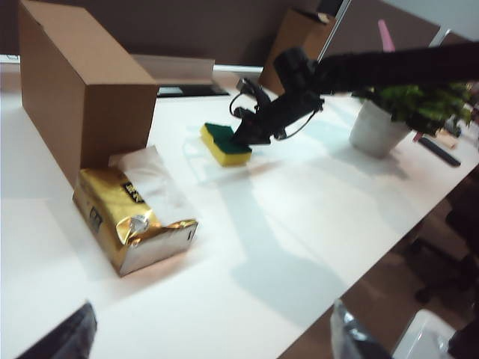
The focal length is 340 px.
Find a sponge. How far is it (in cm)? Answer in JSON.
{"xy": [225, 146], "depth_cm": 66.3}
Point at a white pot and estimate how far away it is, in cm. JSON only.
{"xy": [378, 127], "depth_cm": 91.4}
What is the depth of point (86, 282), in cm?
38.1
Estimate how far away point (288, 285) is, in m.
0.486
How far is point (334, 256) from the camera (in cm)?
57.1
